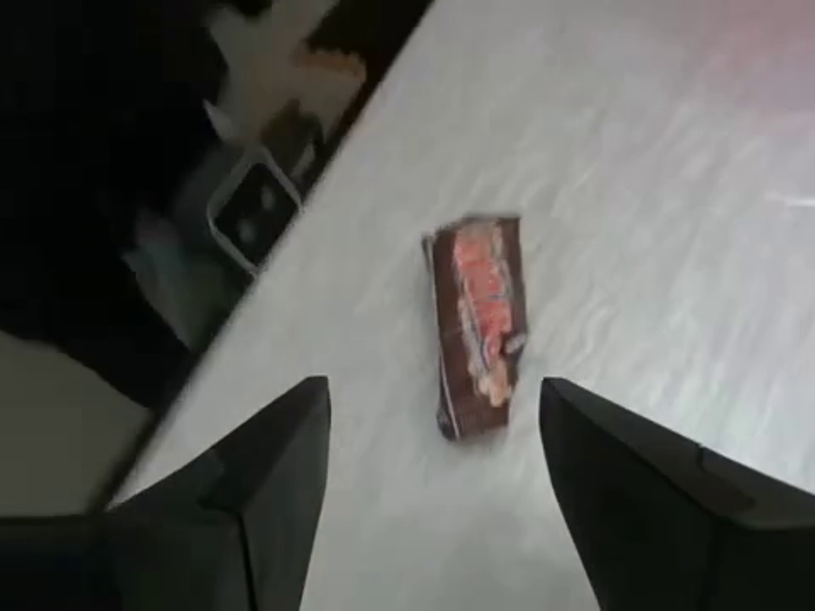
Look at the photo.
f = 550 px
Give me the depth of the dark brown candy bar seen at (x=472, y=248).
203 millimeters
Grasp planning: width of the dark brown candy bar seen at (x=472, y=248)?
30 millimeters
